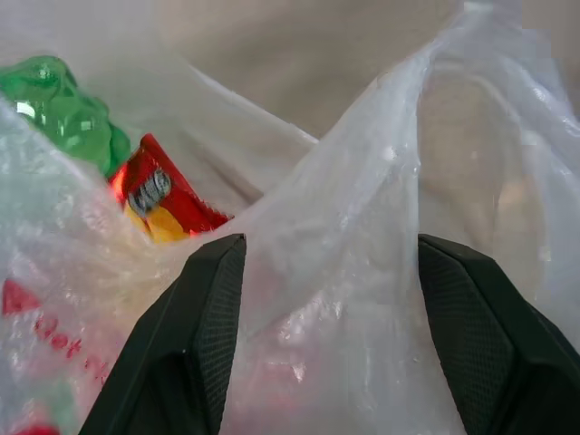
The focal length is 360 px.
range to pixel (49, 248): 131 mm.
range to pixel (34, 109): 147 mm.
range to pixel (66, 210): 137 mm.
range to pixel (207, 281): 73 mm.
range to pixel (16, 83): 147 mm.
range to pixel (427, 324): 98 mm.
